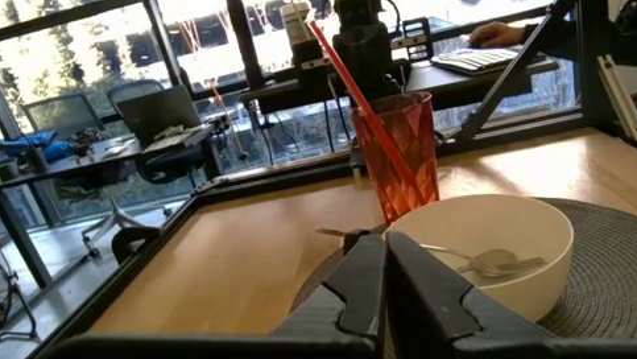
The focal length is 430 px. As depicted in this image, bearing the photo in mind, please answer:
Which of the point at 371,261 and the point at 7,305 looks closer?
the point at 371,261

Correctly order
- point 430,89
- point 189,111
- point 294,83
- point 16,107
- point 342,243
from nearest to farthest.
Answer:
point 342,243, point 430,89, point 294,83, point 189,111, point 16,107

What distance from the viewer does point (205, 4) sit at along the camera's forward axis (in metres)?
3.114

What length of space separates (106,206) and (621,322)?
3822 mm

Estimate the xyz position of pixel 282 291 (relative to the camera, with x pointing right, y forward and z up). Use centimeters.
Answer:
(-3.8, 46.6, -12.1)

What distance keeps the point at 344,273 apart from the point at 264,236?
54.1 centimetres

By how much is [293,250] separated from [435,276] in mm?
482

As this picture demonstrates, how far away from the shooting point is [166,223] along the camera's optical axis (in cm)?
71.4

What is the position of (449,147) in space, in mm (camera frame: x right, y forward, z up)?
(224, 721, 55)

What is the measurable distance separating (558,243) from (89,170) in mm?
2225

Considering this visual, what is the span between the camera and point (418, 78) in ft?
3.753

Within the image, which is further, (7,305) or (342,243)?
(7,305)

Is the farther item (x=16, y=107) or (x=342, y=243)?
(x=16, y=107)

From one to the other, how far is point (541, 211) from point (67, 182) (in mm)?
3354

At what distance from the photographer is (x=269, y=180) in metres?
0.801

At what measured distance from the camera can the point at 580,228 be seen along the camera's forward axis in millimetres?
417

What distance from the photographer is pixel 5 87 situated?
11.455 feet

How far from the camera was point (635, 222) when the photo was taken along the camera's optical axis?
40.4 cm

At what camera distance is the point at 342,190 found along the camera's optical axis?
70.8cm

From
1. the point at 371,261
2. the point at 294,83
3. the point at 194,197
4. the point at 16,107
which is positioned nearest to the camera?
the point at 371,261

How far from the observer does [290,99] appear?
1088 millimetres

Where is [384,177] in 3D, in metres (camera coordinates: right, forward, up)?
(0.072, 0.464, 0.002)

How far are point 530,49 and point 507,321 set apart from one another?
0.709 meters
